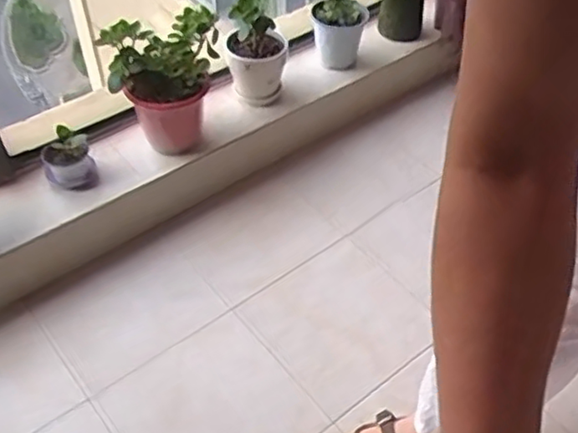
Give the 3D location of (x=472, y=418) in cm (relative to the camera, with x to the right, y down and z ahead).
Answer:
(10.0, 11.1, 36.0)

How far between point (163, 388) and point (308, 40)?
89.6cm

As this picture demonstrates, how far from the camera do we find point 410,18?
1688 millimetres

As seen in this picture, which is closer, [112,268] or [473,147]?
[473,147]

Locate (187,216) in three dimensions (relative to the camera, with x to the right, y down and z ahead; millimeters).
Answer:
(-212, 1, 1397)

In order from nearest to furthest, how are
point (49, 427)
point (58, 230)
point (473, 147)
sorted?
point (473, 147)
point (49, 427)
point (58, 230)

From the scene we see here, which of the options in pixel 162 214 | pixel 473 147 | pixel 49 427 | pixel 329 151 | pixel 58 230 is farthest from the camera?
pixel 329 151

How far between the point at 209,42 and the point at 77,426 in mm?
742

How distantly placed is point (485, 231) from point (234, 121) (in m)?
1.179

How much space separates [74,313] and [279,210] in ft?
1.516

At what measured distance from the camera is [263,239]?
136.1 cm

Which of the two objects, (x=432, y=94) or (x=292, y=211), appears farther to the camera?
(x=432, y=94)

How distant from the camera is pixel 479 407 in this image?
1.178ft

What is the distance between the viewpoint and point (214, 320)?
123.6 centimetres

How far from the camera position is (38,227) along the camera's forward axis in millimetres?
1212

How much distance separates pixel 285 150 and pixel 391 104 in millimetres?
332

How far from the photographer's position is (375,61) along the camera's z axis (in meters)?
1.618

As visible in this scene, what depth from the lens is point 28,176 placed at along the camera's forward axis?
4.234 feet

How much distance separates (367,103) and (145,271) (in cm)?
68.5

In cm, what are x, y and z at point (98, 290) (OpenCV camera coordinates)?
(-36.3, 14.1, 127.2)

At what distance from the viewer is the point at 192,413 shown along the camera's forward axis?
3.685 ft

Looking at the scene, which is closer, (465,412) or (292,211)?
(465,412)

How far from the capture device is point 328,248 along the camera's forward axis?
1.361 meters
